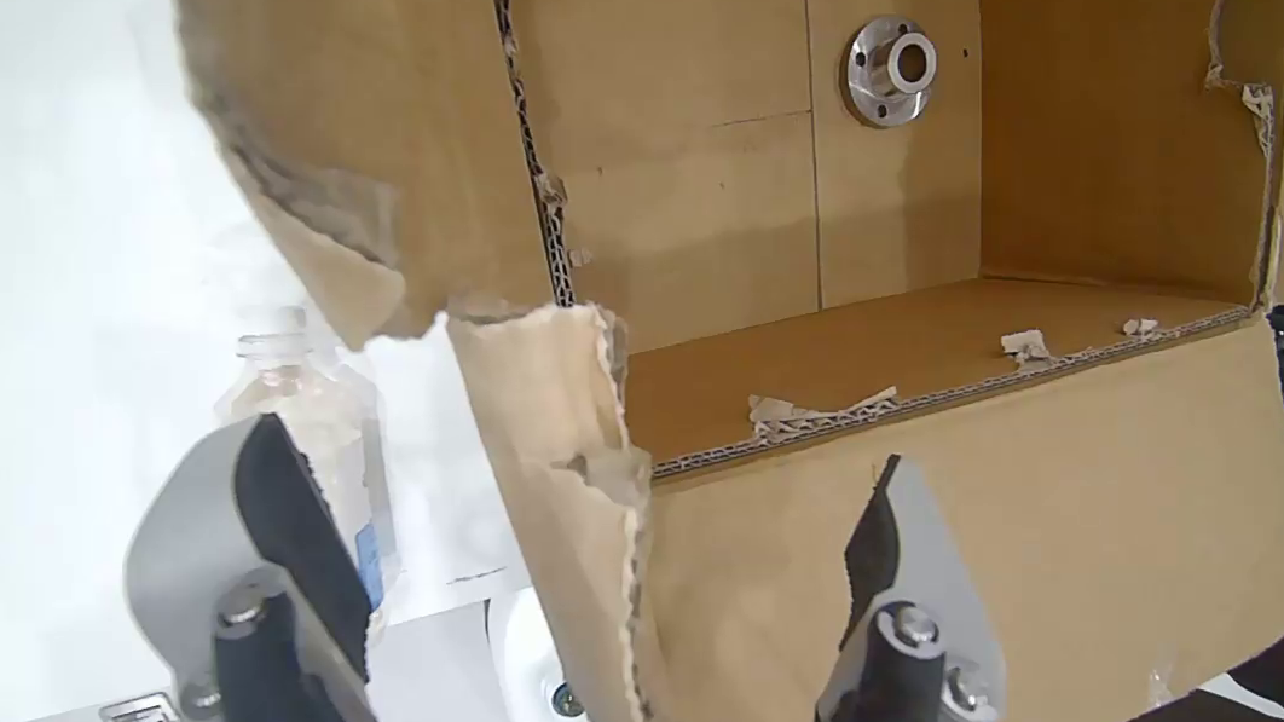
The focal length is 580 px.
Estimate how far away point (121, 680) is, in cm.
32.0
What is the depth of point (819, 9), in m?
0.297
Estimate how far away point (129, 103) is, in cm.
24.8
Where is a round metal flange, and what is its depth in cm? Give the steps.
Position in the image: (889, 74)
Edge pixels: (870, 126), (905, 19)
Size in the image = √((905 − 870)² + (126 − 19)²) = 113 px
True size ≈ 5.9 cm
Distance = focal length × true size ÷ size in the image = 580 × 5.9 ÷ 113 = 30.3 cm
